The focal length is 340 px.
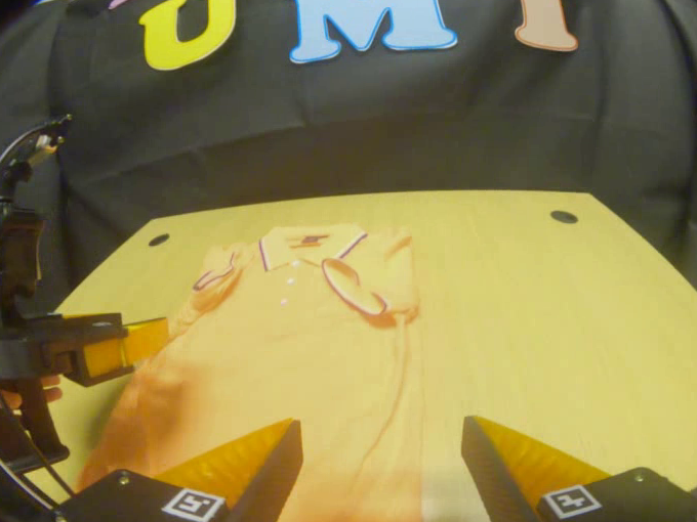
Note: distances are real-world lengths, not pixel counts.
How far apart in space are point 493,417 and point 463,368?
64 mm

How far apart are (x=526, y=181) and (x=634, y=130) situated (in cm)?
32.0

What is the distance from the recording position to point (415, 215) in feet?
1.903

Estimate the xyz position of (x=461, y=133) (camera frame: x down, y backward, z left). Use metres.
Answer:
(-0.308, -0.609, -0.228)

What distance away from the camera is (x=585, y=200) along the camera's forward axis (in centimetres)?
56.7

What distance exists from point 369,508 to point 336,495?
0.028 m

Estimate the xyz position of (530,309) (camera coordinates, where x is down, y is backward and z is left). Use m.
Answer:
(0.061, -0.332, -0.209)

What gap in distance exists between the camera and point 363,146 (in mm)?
665

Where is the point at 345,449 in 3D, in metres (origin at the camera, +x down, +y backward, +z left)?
(0.173, -0.225, 0.006)

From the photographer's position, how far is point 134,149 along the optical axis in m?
0.714

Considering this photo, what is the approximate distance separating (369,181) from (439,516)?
2.230 feet

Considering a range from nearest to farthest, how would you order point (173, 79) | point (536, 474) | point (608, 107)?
point (536, 474)
point (608, 107)
point (173, 79)

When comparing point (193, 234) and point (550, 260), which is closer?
point (550, 260)

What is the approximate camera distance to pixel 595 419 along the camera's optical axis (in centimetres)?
19.6

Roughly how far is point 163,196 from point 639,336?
1040 mm

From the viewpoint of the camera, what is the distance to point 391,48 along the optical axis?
0.534m

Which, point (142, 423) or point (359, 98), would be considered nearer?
point (142, 423)

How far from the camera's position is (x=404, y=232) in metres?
0.480

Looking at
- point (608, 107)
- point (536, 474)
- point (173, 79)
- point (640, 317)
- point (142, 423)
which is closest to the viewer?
point (536, 474)

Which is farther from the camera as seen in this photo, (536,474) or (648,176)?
(648,176)

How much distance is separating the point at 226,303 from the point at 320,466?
26.9 cm

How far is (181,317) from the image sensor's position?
1.253ft

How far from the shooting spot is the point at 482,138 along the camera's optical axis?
605 millimetres
